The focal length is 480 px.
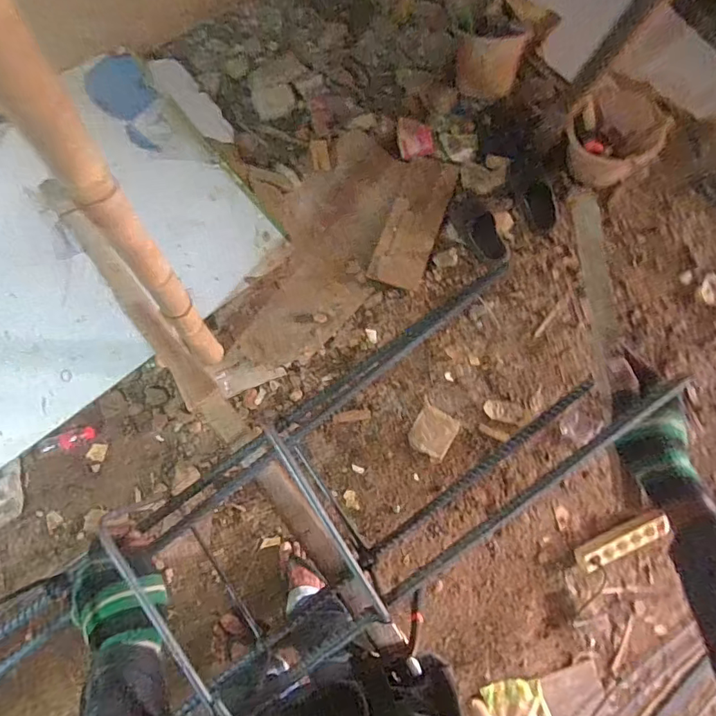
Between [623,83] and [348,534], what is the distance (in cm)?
164.4

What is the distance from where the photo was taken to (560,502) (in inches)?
51.11

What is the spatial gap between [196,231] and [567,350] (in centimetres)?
117.9

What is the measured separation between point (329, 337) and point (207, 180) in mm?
654

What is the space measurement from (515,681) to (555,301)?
1.027m

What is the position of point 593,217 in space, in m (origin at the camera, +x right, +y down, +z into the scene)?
(0.748, -0.446, 1.519)

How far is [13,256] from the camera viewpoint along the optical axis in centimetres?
143.5

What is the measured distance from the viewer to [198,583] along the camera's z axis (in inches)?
20.68

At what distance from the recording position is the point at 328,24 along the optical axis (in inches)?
68.99

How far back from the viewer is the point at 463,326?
143.1 cm

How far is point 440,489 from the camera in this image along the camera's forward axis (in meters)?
1.311

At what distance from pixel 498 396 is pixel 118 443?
3.573ft

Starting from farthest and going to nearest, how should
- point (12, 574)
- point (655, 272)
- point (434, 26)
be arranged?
1. point (434, 26)
2. point (655, 272)
3. point (12, 574)

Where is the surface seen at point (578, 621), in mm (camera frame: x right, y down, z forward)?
(564, 674, 1223)

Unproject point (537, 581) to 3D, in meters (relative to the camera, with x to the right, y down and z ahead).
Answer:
(0.469, 0.584, 1.248)

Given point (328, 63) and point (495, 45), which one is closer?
point (495, 45)

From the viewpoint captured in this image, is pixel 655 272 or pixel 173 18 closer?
pixel 655 272

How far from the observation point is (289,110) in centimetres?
165.6

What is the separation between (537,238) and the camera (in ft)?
4.932

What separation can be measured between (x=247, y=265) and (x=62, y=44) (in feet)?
3.145

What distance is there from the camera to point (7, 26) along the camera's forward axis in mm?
1467

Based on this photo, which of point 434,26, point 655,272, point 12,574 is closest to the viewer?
point 12,574

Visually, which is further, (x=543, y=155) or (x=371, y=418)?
(x=543, y=155)
